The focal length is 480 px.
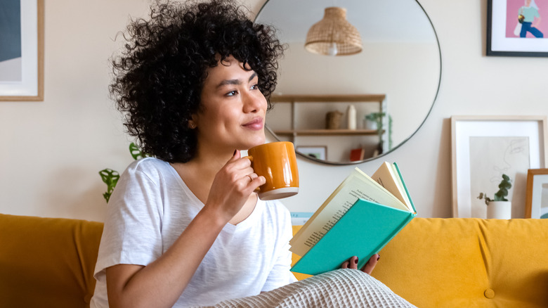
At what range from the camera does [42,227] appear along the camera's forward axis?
155 cm

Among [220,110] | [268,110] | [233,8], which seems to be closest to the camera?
[220,110]

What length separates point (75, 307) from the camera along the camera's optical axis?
1.51m

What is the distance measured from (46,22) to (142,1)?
452 millimetres

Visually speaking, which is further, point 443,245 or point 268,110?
point 268,110

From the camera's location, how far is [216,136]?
46.8 inches

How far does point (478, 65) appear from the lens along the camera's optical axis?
6.70ft

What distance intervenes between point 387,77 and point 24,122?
1612 millimetres

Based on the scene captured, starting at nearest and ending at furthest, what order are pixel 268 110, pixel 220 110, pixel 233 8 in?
pixel 220 110
pixel 233 8
pixel 268 110

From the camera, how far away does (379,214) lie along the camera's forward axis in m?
0.93

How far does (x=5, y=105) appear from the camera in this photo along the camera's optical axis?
216cm

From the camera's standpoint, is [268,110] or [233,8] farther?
[268,110]

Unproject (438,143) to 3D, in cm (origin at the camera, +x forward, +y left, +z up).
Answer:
(204, -70, 4)

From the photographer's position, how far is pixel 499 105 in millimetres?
2033

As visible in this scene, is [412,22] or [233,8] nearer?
[233,8]

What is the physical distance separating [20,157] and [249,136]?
4.84 ft

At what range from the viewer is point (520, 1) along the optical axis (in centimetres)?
202

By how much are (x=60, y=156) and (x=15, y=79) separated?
40 cm

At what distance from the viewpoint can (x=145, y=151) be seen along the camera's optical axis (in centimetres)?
137

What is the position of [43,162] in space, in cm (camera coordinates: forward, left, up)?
(215, 103, -4)

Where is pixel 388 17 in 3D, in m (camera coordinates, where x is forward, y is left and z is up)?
(2.02, -0.48, 0.58)

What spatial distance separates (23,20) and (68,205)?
33.6 inches

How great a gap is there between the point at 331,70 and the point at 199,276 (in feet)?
3.87
